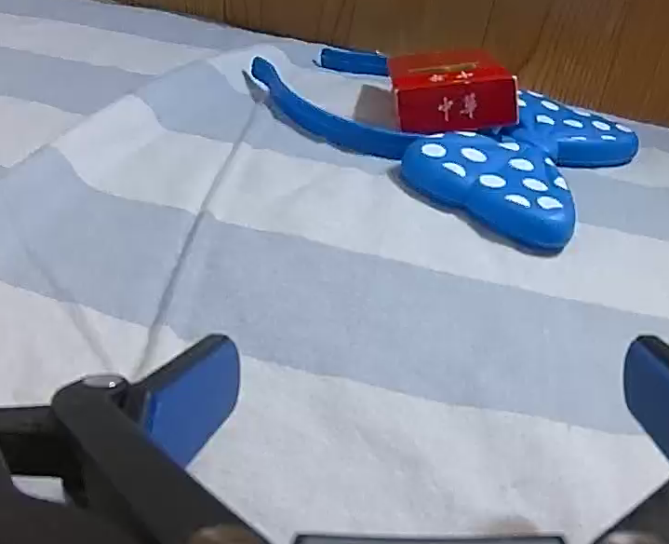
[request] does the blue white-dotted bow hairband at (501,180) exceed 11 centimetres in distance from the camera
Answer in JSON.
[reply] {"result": true}
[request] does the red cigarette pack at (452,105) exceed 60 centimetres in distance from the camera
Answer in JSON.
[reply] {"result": false}
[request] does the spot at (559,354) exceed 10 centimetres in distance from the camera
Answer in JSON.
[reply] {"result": true}
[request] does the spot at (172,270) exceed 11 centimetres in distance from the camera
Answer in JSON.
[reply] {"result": true}
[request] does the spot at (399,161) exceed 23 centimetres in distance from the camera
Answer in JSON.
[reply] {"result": true}
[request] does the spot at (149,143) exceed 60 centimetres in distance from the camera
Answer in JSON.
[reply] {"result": false}
